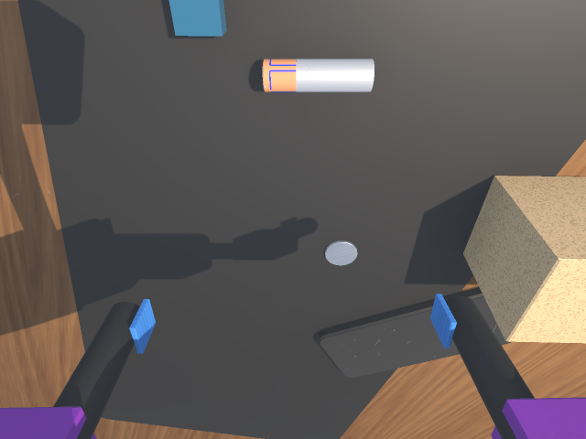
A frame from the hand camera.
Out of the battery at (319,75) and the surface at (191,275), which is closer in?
the battery at (319,75)
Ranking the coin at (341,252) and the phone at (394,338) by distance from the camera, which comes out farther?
the phone
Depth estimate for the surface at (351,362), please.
0.321 meters
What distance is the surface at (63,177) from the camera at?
0.217 meters
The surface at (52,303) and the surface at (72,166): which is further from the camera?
the surface at (52,303)
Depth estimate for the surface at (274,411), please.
0.401 meters
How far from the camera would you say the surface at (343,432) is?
0.431 meters
